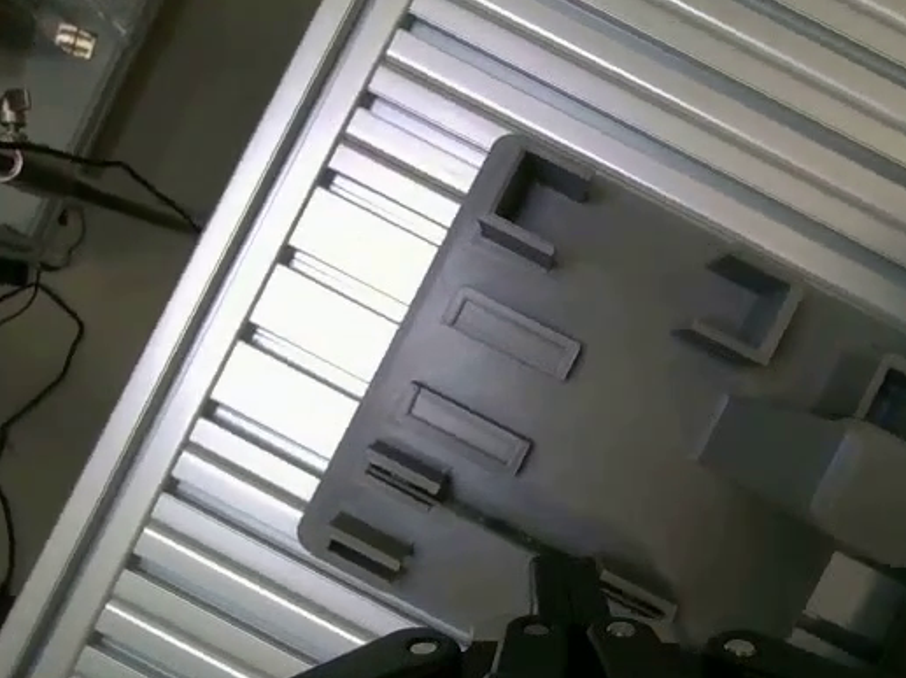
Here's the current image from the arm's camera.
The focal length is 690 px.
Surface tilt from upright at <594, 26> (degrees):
90
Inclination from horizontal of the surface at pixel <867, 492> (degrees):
6
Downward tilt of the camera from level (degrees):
84
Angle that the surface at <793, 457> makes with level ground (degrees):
86
